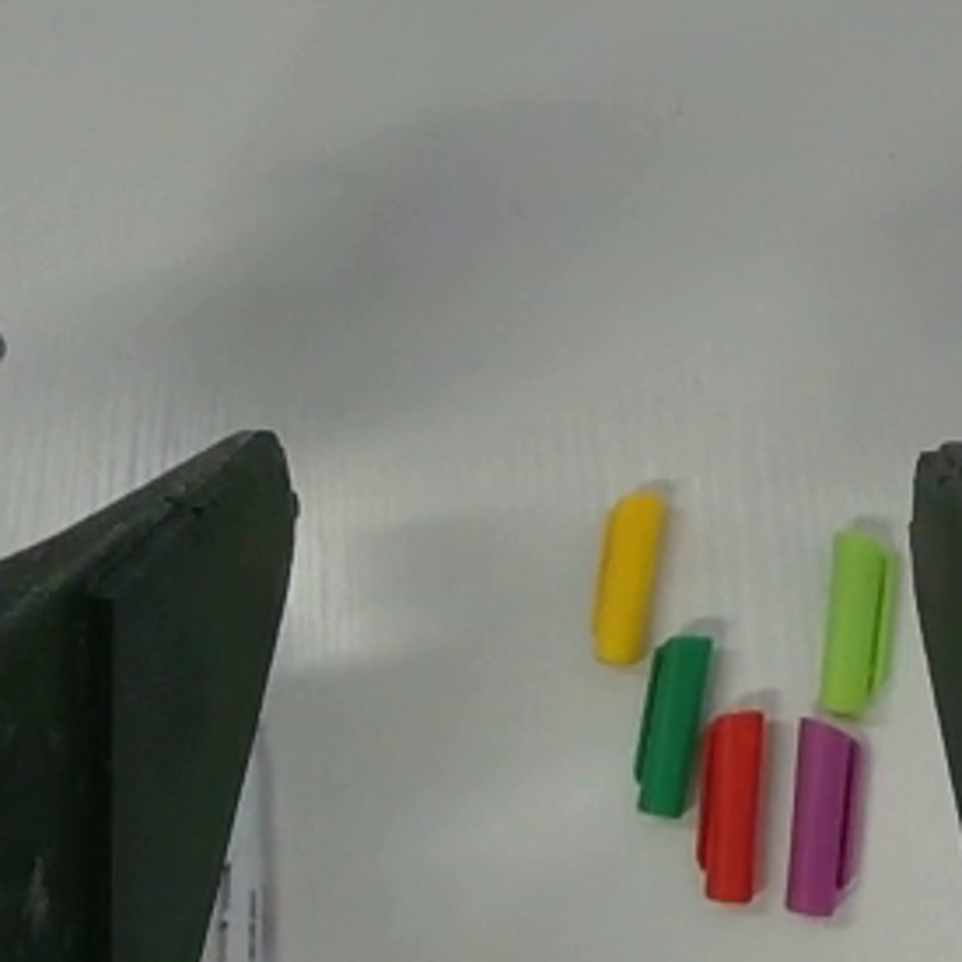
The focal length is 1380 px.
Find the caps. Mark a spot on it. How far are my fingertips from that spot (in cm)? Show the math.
Where the fingertips would meet: pixel (624, 457), depth: about 14.9 cm
Caps: pixel (676, 725), depth: about 32.1 cm
Ahead = object depth - fingertip depth = 32.1 - 14.9 = 17.2 cm
Right of the fingertips: about 0.9 cm
Down from the fingertips: about 8.2 cm
Distance = sqrt(ahead^2 + right^2 + down^2) = sqrt(17.2^2 + 0.9^2 + 8.2^2) = 19.1 cm
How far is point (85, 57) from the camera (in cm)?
44.7
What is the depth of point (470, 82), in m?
0.409
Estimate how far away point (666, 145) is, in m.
0.387
